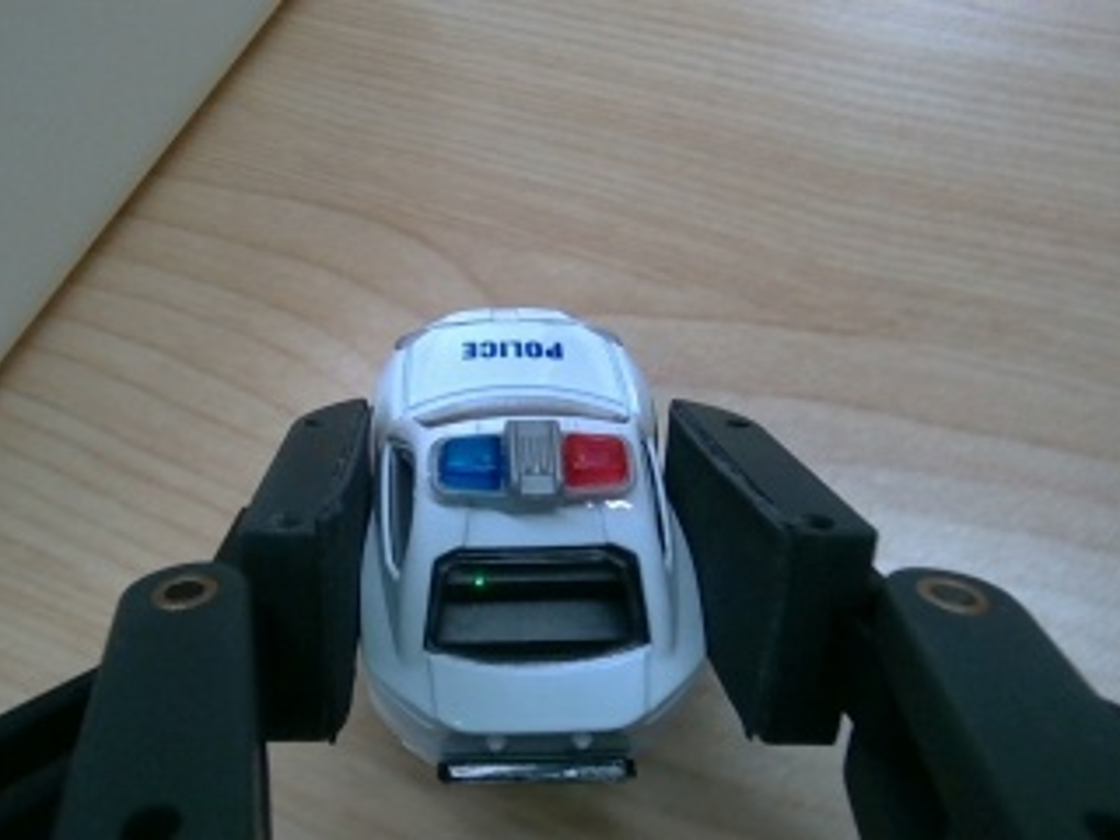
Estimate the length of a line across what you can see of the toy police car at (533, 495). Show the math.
Physical size ≈ 5.4 cm
Edge pixels: (533, 309), (533, 778)
Size in the image = 778 − 309 = 469 px
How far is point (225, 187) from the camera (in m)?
0.165
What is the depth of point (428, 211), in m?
0.153
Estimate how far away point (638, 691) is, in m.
0.075
